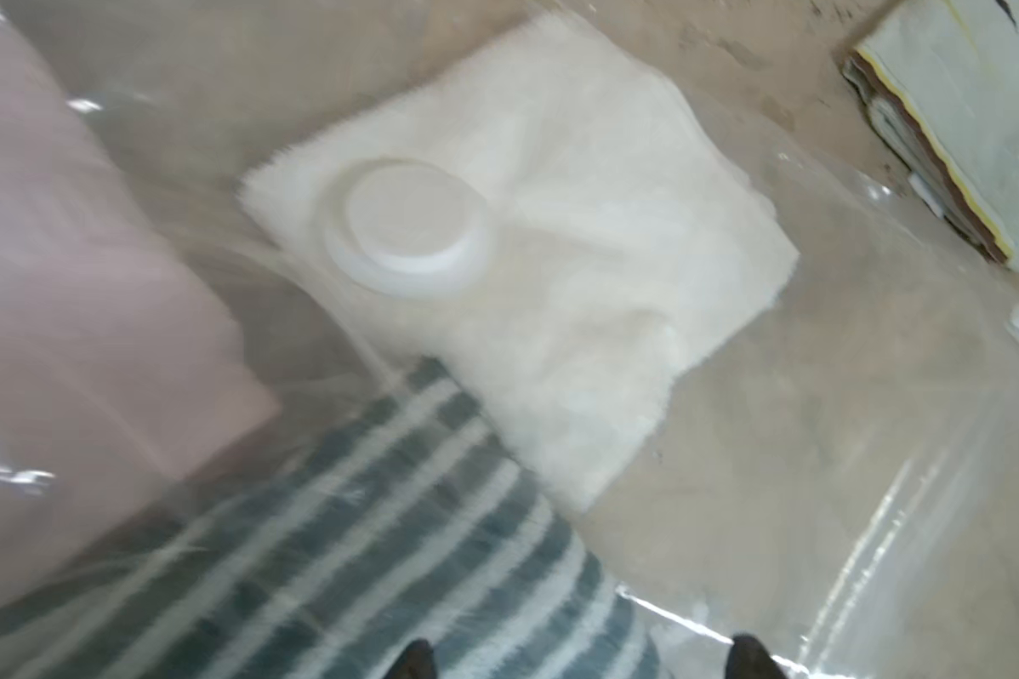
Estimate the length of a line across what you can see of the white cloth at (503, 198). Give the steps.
True size ~ 15.0 cm
Edge pixels: (392, 99), (691, 367)
Apparent size = sqrt((691 - 392)**2 + (367 - 99)**2) = 402 px
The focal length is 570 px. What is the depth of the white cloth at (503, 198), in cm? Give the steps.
Depth = focal length * true size / apparent size = 570 * 15.0 / 402 = 21.3 cm
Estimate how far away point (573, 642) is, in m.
0.17
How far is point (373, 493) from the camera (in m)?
0.16
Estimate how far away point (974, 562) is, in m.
0.33
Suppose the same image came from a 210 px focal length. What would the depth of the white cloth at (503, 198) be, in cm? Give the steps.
Depth = focal length * true size / apparent size = 210 * 15.0 / 402 = 7.8 cm
